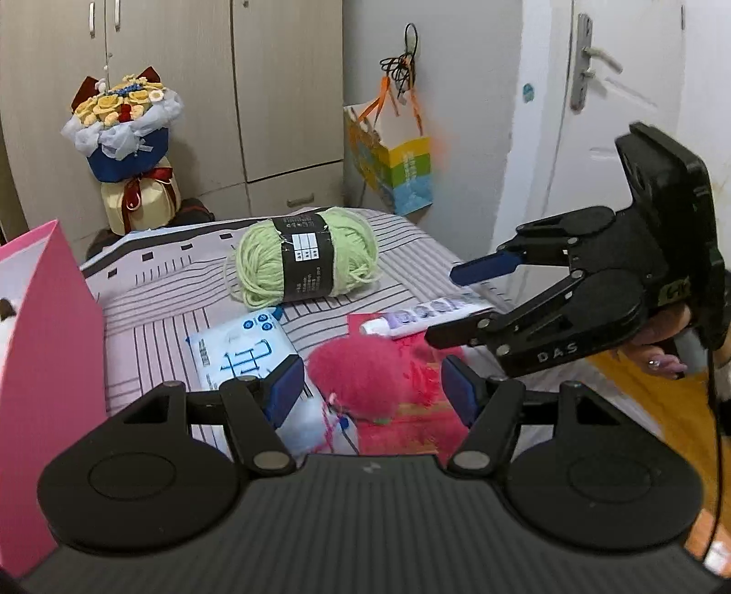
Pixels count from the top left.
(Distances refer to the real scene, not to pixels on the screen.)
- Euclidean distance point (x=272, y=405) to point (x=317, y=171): 107 centimetres.
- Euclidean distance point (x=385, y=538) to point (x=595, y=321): 14 centimetres.
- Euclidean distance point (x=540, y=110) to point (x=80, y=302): 72 centimetres.
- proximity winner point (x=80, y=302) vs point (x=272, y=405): Point (x=272, y=405).
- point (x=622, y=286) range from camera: 14 centimetres.
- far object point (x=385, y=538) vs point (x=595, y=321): Point (x=595, y=321).
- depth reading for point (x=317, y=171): 108 centimetres.
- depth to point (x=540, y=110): 52 centimetres.
